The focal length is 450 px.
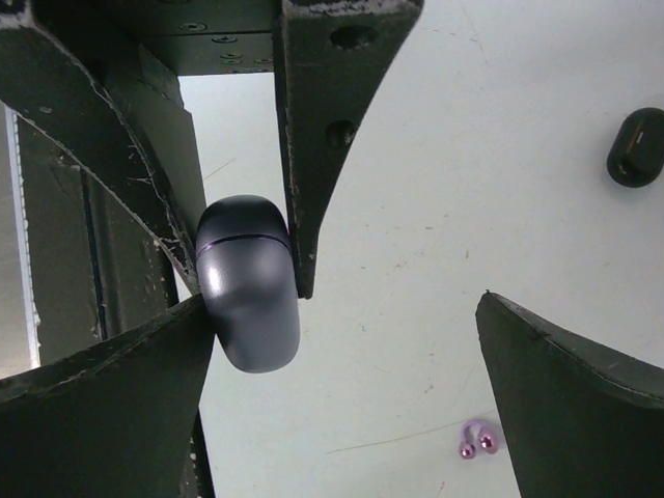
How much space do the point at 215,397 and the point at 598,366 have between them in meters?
0.330

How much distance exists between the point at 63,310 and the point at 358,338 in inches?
10.03

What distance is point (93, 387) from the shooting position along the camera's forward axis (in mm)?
79

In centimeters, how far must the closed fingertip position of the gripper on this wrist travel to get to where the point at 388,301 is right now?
21.4

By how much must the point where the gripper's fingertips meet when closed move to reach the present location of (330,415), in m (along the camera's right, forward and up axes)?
(-0.006, 0.199, -0.113)

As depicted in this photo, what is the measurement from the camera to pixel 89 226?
0.401 metres

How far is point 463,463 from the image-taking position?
0.329 meters

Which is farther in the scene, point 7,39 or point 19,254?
point 19,254

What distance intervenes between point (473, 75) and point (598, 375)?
359 millimetres

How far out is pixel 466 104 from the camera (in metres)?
0.380

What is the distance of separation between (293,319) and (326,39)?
0.280 feet

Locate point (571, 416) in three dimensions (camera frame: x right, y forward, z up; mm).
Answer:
(47, 86, -33)

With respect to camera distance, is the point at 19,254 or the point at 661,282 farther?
the point at 19,254

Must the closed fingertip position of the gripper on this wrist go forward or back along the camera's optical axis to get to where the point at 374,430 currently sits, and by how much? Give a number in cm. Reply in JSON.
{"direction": "forward", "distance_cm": 19.3}

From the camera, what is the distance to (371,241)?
36.9cm

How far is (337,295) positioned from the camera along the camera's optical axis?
0.365 metres

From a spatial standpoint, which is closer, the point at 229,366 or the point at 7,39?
the point at 7,39

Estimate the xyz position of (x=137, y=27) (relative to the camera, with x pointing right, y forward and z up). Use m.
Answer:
(-0.043, 0.099, 0.049)

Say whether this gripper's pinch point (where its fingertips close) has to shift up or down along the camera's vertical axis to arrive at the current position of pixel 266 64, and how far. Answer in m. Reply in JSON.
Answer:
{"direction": "up", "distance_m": 0.075}

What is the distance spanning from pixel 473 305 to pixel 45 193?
0.391 meters

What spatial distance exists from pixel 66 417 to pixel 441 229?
0.323 metres

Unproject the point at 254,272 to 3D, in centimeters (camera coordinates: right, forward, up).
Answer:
(-2.1, 12.1, -0.6)

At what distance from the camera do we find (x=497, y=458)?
0.326 metres

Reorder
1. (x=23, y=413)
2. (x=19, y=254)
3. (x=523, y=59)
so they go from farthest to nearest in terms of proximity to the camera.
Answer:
(x=19, y=254)
(x=523, y=59)
(x=23, y=413)

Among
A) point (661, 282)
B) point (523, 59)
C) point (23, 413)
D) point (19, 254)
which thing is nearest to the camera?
point (23, 413)

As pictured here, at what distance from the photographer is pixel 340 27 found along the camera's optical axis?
69 millimetres

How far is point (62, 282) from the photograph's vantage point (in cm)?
39.4
